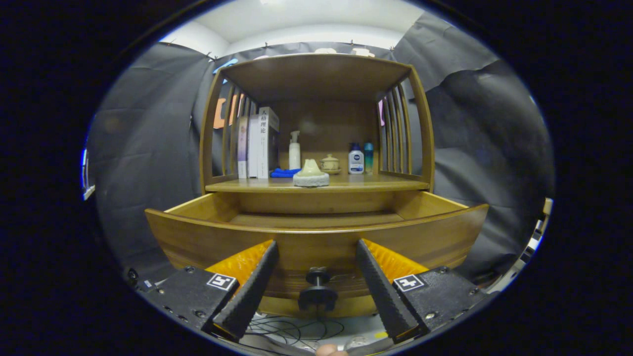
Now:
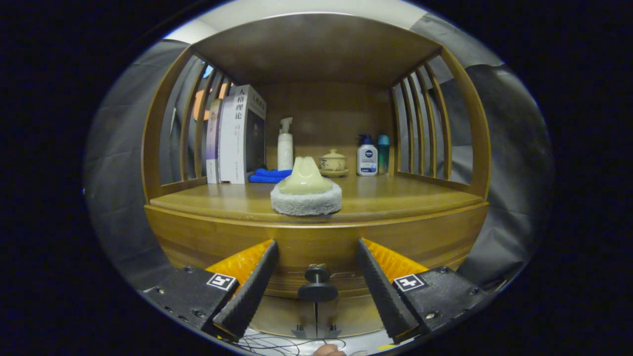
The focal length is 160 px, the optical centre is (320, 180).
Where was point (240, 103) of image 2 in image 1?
[263, 121]
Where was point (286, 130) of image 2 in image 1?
[294, 140]
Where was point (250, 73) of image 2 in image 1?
[267, 94]
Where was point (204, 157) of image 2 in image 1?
[236, 159]
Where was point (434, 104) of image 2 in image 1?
[403, 117]
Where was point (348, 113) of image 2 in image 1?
[342, 126]
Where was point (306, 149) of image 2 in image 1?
[310, 154]
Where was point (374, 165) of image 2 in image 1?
[361, 166]
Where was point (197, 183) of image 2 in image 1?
[232, 178]
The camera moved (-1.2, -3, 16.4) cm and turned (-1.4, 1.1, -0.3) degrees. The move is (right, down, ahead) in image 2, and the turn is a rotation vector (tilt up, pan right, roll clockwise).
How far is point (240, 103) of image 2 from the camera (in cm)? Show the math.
Match in image 1: (263, 121)
Lens distortion: too large to triangulate
Depth by eye ≈ 28.2 cm
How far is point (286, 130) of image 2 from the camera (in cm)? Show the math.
Match in image 1: (294, 140)
Lens distortion: too large to triangulate
Depth by eye ≈ 43.5 cm
